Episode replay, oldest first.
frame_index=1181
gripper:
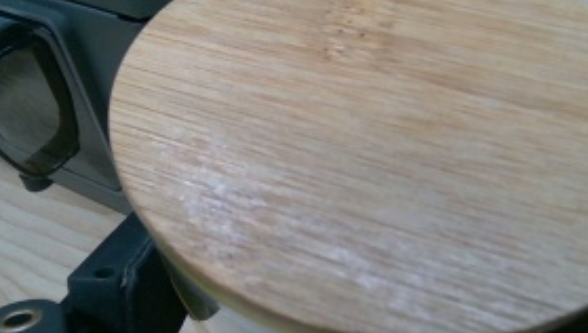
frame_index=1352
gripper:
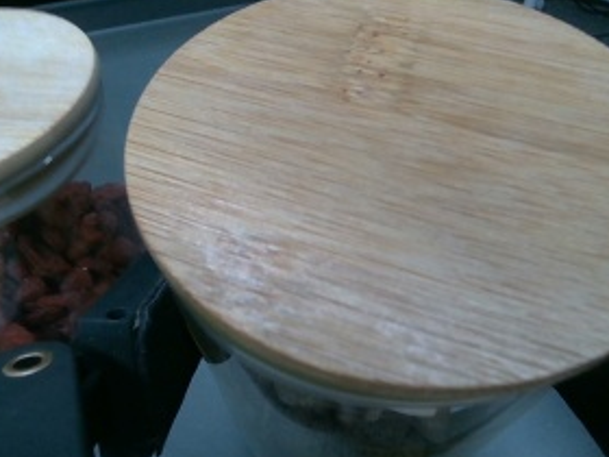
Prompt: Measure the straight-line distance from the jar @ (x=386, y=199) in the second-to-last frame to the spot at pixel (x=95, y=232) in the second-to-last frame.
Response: 22.3 cm or so.

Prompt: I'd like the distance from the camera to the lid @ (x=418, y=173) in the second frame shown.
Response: Depth: 6.0 cm.

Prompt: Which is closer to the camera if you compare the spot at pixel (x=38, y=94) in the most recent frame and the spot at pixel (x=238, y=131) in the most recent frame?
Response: Closer: the spot at pixel (x=238, y=131) in the most recent frame

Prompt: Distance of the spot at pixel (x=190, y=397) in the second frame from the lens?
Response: That's 14.5 cm.

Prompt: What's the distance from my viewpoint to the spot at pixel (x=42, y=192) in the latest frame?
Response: 9.6 cm or so.

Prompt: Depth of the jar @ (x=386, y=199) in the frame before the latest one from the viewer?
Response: I'd estimate 5.3 cm.

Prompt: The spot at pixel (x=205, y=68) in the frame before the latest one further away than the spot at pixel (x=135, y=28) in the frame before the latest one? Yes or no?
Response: No

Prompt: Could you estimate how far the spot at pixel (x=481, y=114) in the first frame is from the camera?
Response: It's roughly 6.1 cm from the lens.

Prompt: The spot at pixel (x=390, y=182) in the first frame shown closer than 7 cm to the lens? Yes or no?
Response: Yes

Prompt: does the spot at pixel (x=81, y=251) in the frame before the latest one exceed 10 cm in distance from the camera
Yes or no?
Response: Yes

